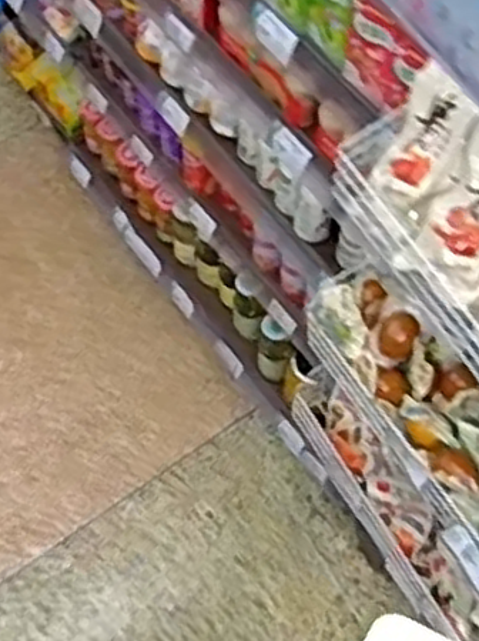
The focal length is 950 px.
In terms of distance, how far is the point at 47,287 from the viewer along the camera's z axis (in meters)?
1.845

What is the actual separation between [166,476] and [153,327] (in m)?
0.284

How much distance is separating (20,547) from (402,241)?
1.126 metres

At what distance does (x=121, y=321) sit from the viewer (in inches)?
71.19

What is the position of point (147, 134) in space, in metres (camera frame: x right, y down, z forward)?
(-0.152, -0.308, 1.564)

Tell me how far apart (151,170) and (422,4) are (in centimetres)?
114.1

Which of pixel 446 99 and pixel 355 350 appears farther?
pixel 355 350

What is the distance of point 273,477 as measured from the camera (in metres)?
1.677

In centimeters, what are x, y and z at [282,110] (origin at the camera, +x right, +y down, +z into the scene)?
(5.1, -24.4, 108.2)

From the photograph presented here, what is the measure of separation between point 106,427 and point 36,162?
23.45 inches

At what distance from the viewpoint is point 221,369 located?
5.807ft

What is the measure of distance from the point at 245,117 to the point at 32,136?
84.1 centimetres

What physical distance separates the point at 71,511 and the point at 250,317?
17.66 inches

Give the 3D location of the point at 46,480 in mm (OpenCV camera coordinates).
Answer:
(-328, 270, 1676)

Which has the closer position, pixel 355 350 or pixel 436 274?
pixel 436 274

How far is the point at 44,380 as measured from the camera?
1757 millimetres

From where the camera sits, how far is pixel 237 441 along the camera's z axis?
5.598 feet

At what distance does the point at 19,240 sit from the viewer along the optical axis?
1.901m

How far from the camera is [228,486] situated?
66.04 inches

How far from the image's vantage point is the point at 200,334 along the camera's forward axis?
1.793 m
